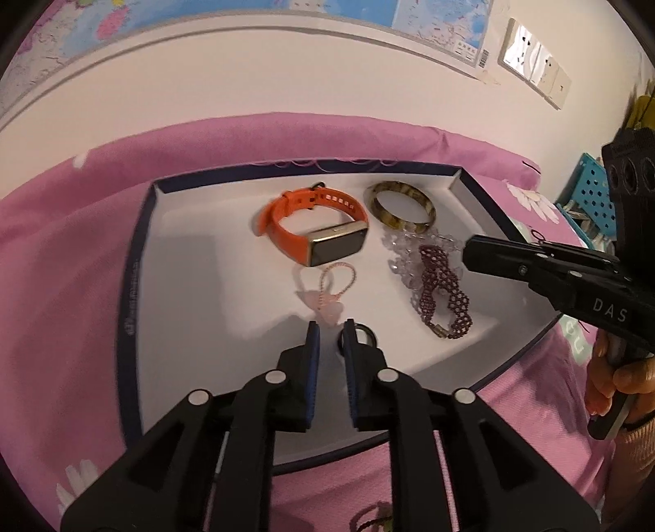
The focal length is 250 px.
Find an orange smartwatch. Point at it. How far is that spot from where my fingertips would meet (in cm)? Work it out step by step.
Where the fingertips would meet: pixel (329, 329), depth ~ 13.1 cm
Orange smartwatch: pixel (328, 244), depth ~ 14.7 cm
Forward = object depth - fingertip depth = 14.7 - 13.1 = 1.6 cm
Right of the fingertips ~ -0.1 cm
Down from the fingertips ~ -4.6 cm
Distance = sqrt(forward**2 + right**2 + down**2) = sqrt(1.6**2 + (-0.1)**2 + (-4.6)**2) = 4.9 cm
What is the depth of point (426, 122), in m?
0.276
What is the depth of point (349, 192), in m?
0.207
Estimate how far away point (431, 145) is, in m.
0.279
